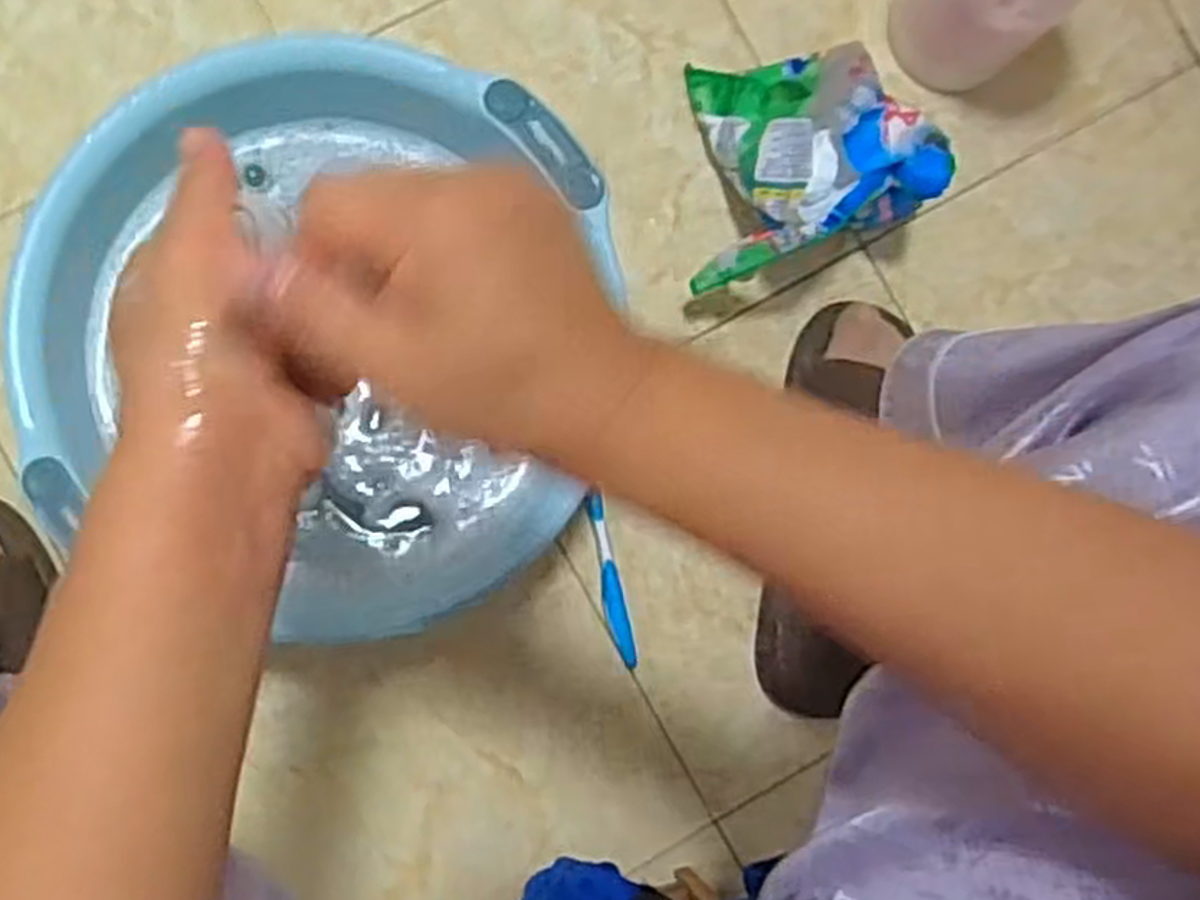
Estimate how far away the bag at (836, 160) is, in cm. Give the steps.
Opposite edges: (711, 165), (957, 165)
Real size ≈ 17.1 cm
Size in the image = 957 − 711 = 246 px
Focal length ≈ 1070 px
Distance = focal length × real size / size in the image = 1070 × 17.1 / 246 = 74.4 cm
